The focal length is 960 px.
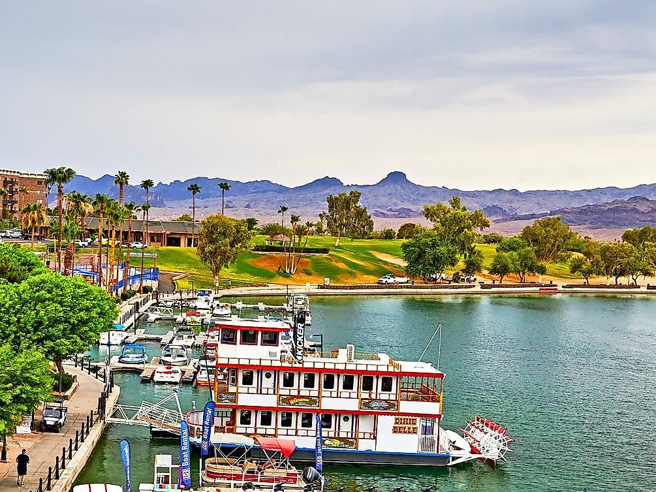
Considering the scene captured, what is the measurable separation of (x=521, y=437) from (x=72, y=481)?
37.3 meters

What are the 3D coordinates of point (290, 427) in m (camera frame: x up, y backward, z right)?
(-12.11, -62.98, -2.54)

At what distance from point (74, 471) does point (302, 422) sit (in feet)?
55.6

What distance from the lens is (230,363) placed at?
62408 mm

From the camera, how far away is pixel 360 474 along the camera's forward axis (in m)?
61.1

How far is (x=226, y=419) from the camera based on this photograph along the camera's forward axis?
62.8 meters

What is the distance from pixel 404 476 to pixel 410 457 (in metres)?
2.01

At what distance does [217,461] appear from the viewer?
184 feet

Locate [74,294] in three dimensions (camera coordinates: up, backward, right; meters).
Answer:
(-3.76, -72.46, -19.40)

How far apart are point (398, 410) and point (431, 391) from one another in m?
2.84

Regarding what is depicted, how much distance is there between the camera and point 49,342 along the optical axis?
6769cm

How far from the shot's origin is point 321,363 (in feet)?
208

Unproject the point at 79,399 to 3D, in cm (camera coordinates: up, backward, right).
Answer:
(-1167, -7115, -1885)

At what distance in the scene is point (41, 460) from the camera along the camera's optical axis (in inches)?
2075

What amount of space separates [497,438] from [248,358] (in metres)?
18.7

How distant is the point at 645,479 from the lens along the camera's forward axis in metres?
63.9

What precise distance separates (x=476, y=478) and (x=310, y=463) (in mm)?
10710

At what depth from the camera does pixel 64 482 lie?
48.9 meters
